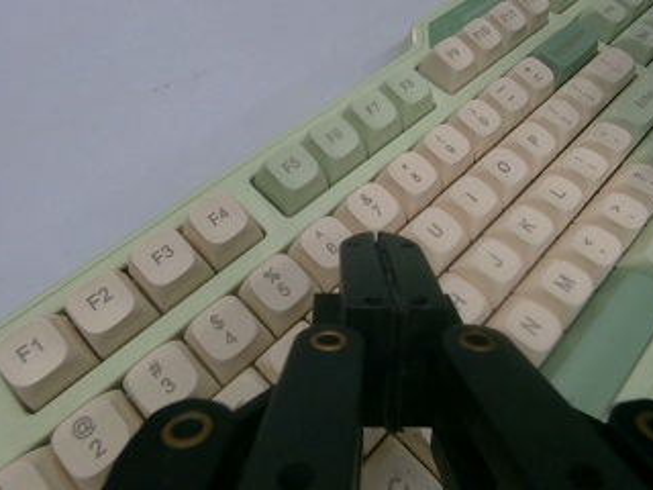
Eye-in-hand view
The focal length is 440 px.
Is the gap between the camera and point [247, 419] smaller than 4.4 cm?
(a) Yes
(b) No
(b) No
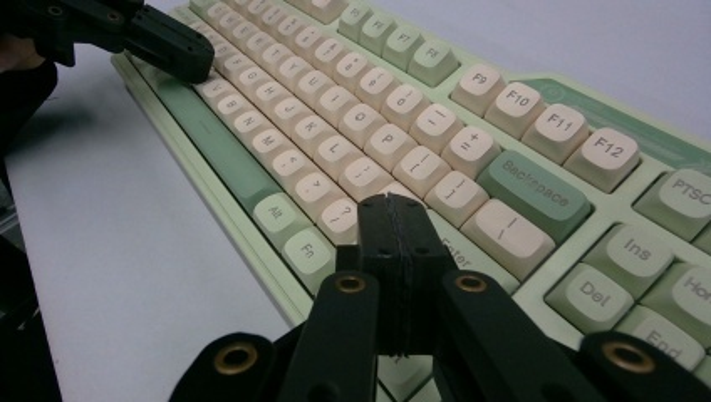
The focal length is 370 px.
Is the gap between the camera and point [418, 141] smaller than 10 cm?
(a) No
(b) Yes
(a) No
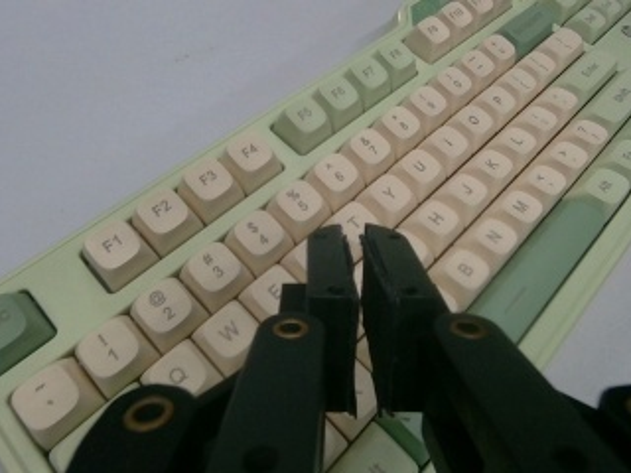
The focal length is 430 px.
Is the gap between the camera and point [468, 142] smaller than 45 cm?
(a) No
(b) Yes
(b) Yes
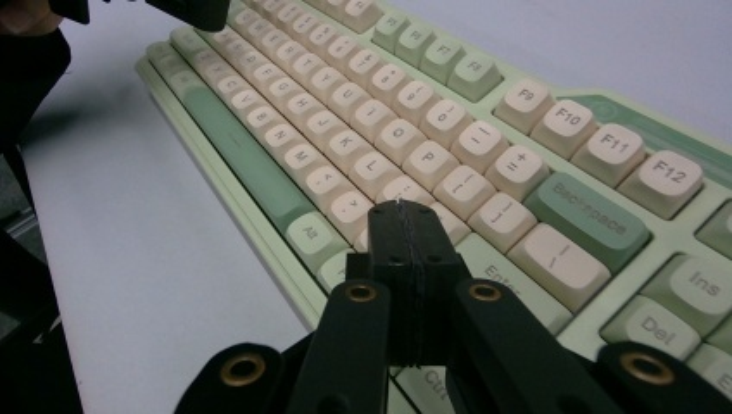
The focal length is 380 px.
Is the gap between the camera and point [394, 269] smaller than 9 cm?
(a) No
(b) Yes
(b) Yes
